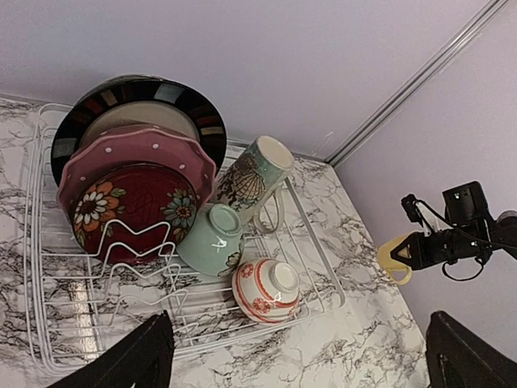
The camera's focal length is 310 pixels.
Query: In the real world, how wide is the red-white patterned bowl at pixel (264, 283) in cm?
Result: 9.5
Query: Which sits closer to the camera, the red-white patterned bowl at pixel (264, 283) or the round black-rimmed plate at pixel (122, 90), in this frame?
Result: round black-rimmed plate
